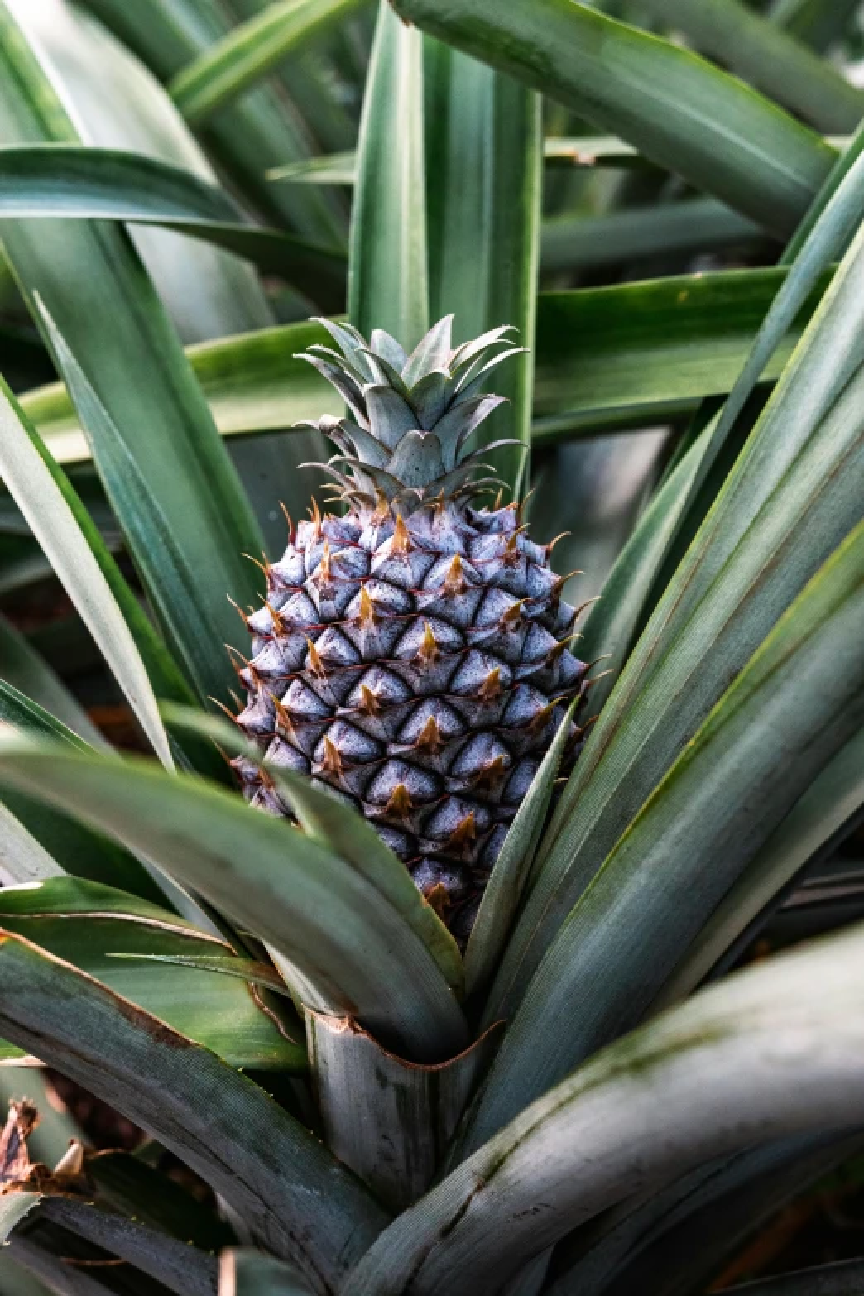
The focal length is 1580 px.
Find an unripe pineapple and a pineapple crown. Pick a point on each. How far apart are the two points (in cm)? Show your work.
Unripe pineapple: at (414, 623), depth ≈ 50.0 cm
Pineapple crown: at (409, 414), depth ≈ 51.5 cm
Gap across the image ≈ 6.8 cm
Depth gap = 51.5 - 50.0 = 1.5 cm
Straight-line distance = √(gap across the image² + depth gap²) = √(6.8² + 1.5²) = 7.0 cm
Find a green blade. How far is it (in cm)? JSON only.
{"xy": [484, 224], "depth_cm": 62.9}
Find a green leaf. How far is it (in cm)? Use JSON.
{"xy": [578, 363], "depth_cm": 63.2}
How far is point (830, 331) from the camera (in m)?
0.47
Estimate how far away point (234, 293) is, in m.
0.74
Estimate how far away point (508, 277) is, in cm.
61.6
